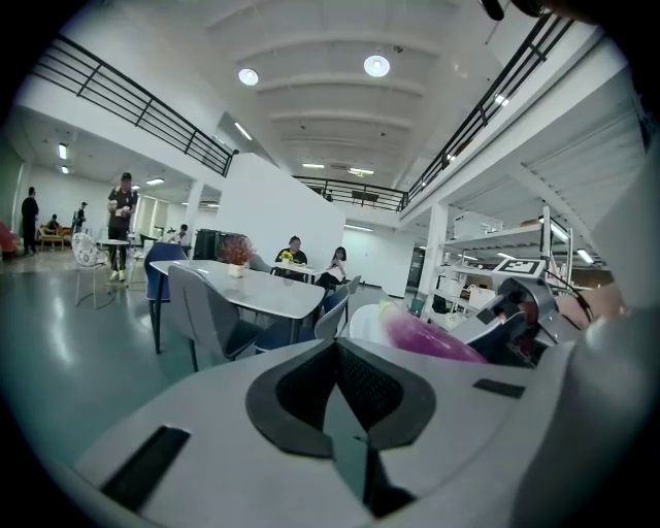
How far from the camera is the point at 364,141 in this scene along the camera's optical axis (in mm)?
5714

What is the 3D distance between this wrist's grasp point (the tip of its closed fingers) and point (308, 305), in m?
0.67

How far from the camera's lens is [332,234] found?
3.83 metres

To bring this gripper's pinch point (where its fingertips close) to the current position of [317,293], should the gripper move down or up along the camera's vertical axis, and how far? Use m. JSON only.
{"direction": "down", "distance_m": 0.143}

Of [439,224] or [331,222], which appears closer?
[439,224]

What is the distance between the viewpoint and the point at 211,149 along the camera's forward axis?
3351 mm

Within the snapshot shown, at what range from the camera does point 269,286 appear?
3.059 ft

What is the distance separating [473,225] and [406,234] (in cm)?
475.1

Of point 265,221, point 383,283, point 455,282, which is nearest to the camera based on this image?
point 455,282

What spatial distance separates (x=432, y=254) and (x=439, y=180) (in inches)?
54.18

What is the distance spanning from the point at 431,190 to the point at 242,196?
16.207ft

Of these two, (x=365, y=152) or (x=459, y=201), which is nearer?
(x=459, y=201)

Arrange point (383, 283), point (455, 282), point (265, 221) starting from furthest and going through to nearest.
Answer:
point (383, 283), point (265, 221), point (455, 282)

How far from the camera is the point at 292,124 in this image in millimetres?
5173

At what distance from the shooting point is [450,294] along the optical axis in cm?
202.6

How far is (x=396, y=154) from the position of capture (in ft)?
19.59

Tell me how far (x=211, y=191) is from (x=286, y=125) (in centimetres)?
418.8

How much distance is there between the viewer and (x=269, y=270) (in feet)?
8.04

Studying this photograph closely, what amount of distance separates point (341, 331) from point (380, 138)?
282.60 inches

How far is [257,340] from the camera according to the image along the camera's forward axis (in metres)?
0.82

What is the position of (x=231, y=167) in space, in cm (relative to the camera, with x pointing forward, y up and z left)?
(421.5, 323.9, 340.0)

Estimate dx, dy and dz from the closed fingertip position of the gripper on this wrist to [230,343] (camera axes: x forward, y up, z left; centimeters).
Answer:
(58.4, -37.7, 55.5)

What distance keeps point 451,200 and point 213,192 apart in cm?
670.3

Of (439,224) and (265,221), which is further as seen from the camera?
(265,221)

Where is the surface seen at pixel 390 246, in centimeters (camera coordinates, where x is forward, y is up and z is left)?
(627.2, 69.9, -240.6)

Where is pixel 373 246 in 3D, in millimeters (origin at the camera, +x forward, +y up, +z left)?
(6343, 696, -1710)

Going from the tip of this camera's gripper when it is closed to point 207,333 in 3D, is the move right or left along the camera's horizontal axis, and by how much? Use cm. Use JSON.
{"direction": "left", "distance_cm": 57.8}
